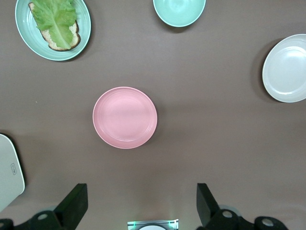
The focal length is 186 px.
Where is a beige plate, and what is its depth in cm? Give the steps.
Pixel: (286, 68)
Endpoints: (283, 39), (283, 102)
Span in the image = 102 - 39 = 63 px
Real span ≈ 18.4 cm
Distance = focal length · real span / span in the image = 186 · 18.4 / 63 = 54.3 cm
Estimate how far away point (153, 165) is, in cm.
64.1
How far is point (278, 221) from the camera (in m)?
0.094
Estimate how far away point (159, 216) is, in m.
0.696
